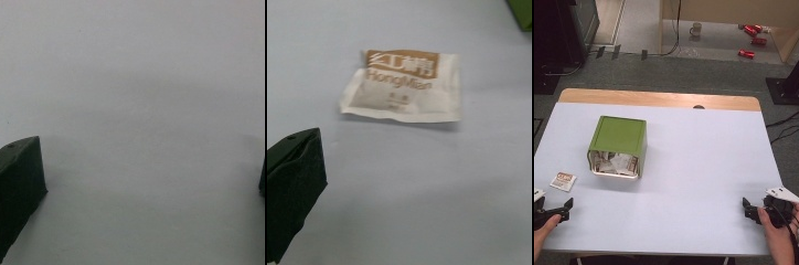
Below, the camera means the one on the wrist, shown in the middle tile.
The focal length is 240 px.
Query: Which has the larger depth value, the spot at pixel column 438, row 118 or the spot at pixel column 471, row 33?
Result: That's the spot at pixel column 471, row 33.
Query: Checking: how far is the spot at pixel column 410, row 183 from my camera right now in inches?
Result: The spot at pixel column 410, row 183 sits about 4.6 in away.
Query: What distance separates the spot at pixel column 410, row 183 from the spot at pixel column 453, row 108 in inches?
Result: Roughly 1.9 in in a straight line.
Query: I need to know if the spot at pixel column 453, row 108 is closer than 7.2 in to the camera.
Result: yes
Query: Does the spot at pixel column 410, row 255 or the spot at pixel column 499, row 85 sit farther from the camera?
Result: It would be the spot at pixel column 499, row 85.
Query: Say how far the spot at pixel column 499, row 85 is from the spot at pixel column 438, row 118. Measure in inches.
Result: approx 1.9 in
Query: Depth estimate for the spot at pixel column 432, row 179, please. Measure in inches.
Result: Approximately 4.6 in.
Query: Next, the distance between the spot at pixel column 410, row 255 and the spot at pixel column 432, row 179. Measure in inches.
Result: Looks like 1.4 in.
